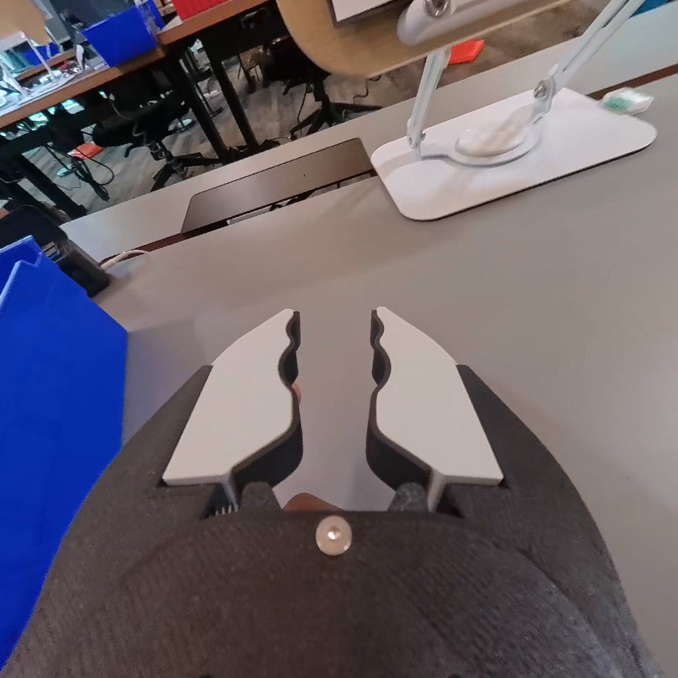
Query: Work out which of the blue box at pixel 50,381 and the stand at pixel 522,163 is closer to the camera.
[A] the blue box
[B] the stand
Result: A
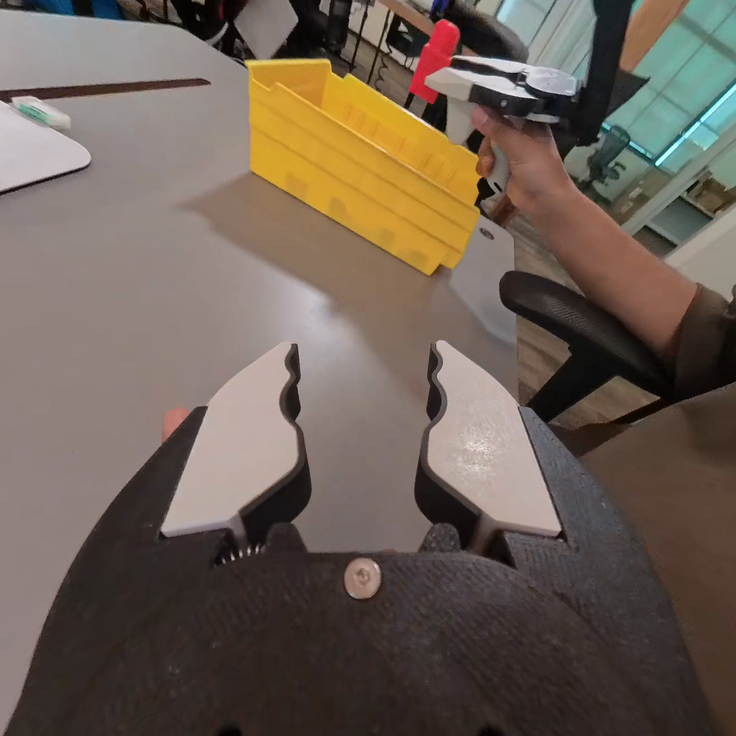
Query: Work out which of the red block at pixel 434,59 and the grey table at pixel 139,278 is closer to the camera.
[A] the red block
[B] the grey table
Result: B
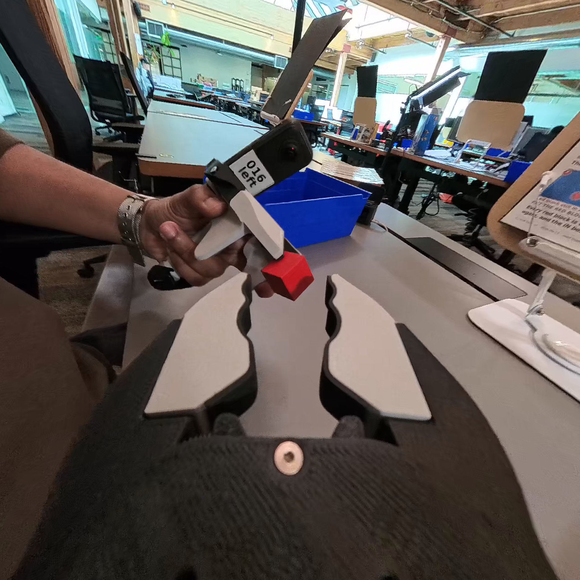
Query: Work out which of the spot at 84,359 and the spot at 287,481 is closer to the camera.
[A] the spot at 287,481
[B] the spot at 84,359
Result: A
